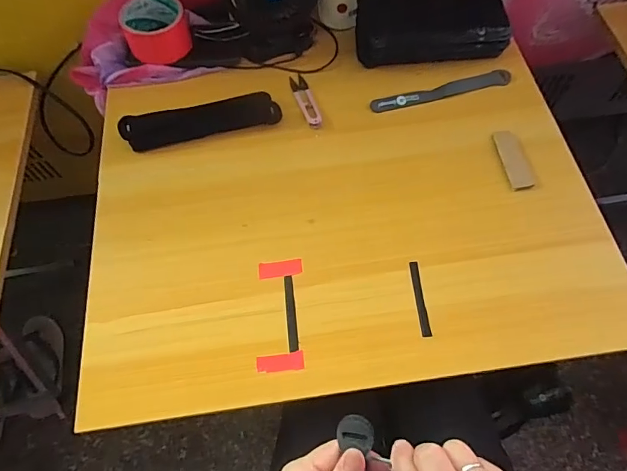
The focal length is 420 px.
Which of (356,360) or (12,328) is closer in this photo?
(356,360)

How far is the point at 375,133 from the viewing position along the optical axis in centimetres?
55.6

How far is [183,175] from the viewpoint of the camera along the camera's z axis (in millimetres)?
537

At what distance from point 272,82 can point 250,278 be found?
0.299m

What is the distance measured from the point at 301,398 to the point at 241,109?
0.372 metres

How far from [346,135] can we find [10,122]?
2.309 ft

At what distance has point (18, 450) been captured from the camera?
95.2 cm

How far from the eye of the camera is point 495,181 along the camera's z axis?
0.516 metres

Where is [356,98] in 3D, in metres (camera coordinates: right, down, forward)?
(0.060, -0.187, 0.588)

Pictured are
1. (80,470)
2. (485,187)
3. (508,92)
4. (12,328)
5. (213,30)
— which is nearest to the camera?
(485,187)

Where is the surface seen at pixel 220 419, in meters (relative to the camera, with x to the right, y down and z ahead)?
(-0.206, 0.408, 0.924)

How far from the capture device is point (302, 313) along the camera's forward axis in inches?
17.86

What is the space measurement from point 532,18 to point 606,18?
11.5 centimetres

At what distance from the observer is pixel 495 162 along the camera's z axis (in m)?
0.526

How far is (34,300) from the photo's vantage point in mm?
1047

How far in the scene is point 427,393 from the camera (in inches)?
19.25

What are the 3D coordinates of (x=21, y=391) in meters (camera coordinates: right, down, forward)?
(-0.694, 0.372, 0.997)

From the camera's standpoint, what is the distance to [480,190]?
20.27 inches

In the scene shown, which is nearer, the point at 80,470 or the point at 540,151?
the point at 540,151

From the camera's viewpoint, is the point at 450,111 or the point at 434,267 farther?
the point at 450,111

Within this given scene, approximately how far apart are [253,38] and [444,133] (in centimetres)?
31.7

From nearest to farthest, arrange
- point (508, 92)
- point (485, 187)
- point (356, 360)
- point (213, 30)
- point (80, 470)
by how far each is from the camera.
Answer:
point (356, 360)
point (485, 187)
point (508, 92)
point (213, 30)
point (80, 470)

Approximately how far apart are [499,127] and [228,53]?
1.326 ft
